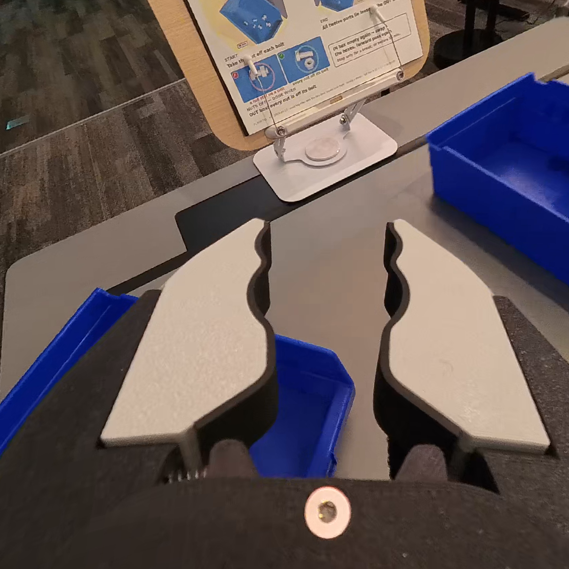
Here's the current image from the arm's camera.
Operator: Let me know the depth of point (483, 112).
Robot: 49 cm.
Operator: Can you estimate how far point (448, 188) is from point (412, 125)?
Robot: 21 cm.
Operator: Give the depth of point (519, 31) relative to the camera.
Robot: 197 cm.
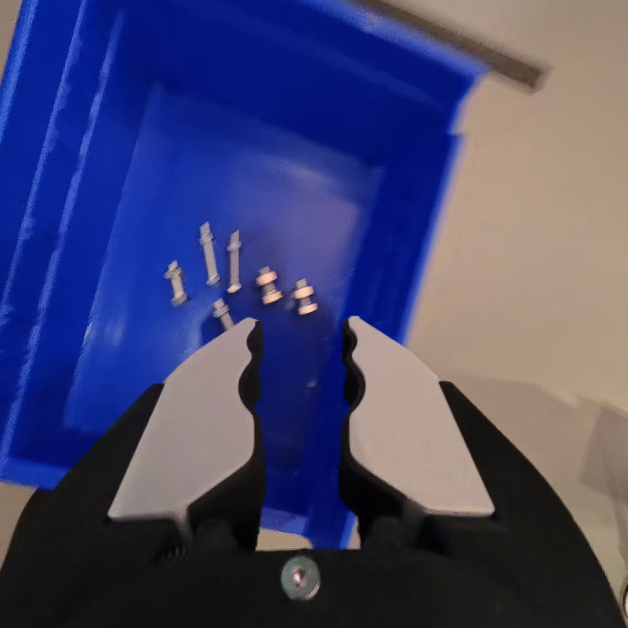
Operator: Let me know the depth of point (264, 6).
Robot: 19 cm.
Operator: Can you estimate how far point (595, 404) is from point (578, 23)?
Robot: 34 cm.
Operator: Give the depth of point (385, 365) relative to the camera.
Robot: 10 cm.
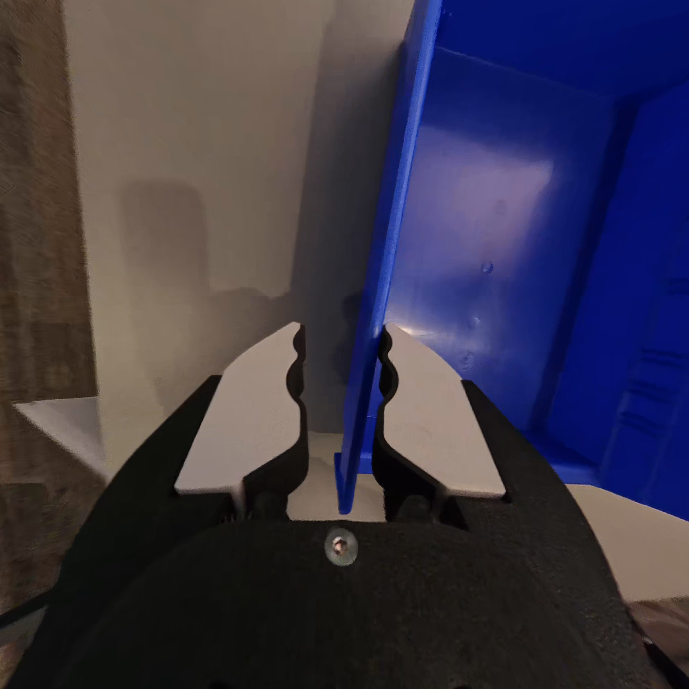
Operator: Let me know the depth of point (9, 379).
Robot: 85 cm.
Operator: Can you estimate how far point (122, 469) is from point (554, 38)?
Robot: 29 cm.
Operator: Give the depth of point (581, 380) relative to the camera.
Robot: 23 cm.
